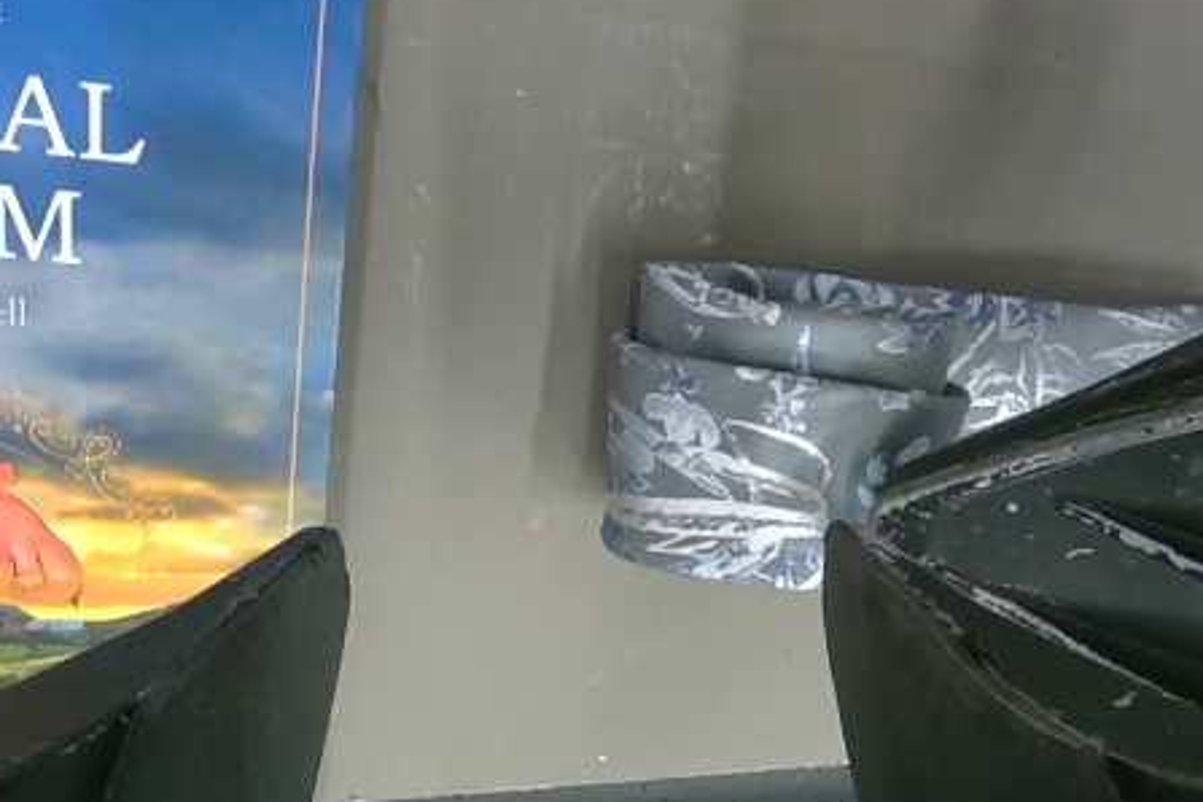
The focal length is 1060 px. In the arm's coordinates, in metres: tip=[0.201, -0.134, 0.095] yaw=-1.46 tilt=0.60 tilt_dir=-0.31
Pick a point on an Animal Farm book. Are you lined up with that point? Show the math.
Animal Farm book: at (22, 224)
Spot straight below the gripper: (480, 380)
Error right in the image: about -0.082 m
Error up in the image: about 0.039 m
Image right, in the arm's axes = (cos(yaw), sin(yaw)) = (cos(-1.46), sin(-1.46)) = (0.111, -0.994)
Image up, in the arm's axes = (-sin(yaw), cos(yaw)) = (0.994, 0.111)
Move = error right * image right + error up * image up = -0.082 * (0.111, -0.994) + 0.039 * (0.994, 0.111) = (0.030, 0.086) m
Goal = tip + move = (0.201, -0.134) + (0.030, 0.086) = (0.231, -0.048) m
Distance to move = sqrt(0.030^2 + 0.086^2) = 0.091 m
Lined up (within 0.02 m)? 0.091 >= 0.02, so no
